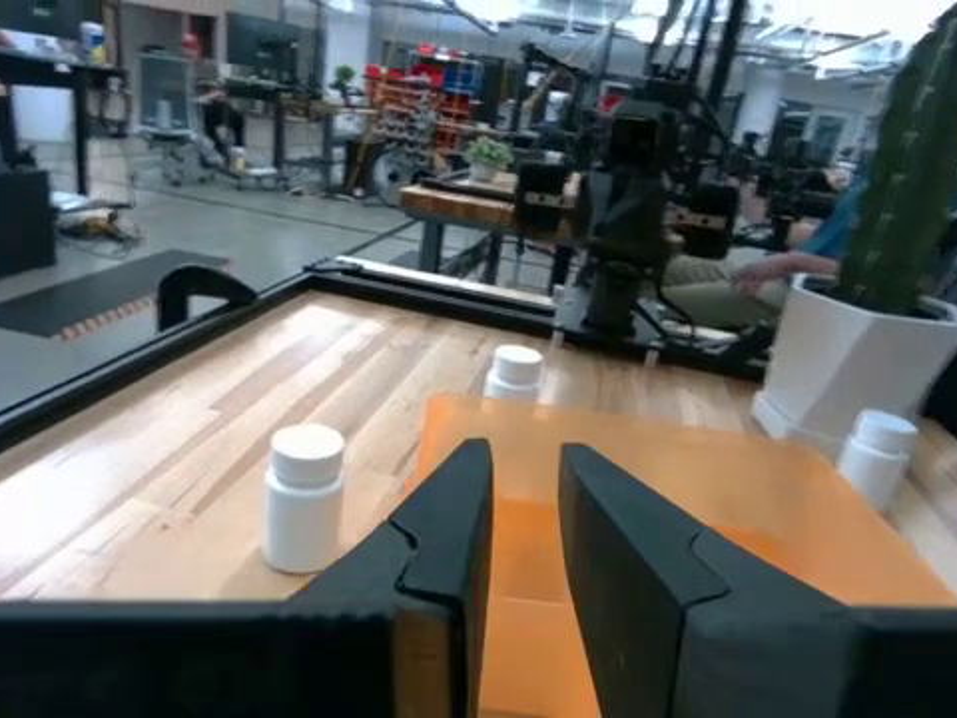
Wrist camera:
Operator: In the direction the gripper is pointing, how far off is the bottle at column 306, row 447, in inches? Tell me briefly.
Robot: That'd be 7.6 inches.
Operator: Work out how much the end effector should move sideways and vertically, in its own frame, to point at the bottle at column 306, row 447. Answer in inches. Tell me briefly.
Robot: You'd move 3.7 inches to the left and 3.7 inches down.
